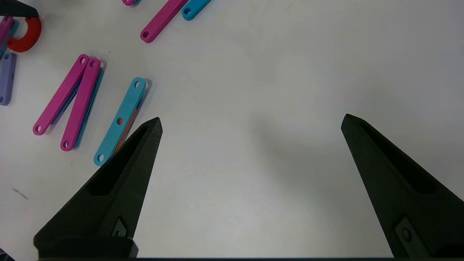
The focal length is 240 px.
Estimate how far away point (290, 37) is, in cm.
26.5
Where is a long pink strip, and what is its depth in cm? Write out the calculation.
Pixel: (92, 68)
Edges: (65, 151), (95, 58)
Span in pixels = sqrt((95 - 65)^2 + (151 - 58)^2) = 98 px
Real span: about 12.9 cm
Distance from the camera = focal length * real span / span in pixels = 240 * 12.9 / 98 = 31.6 cm
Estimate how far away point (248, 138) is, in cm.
25.5
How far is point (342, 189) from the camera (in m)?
0.222
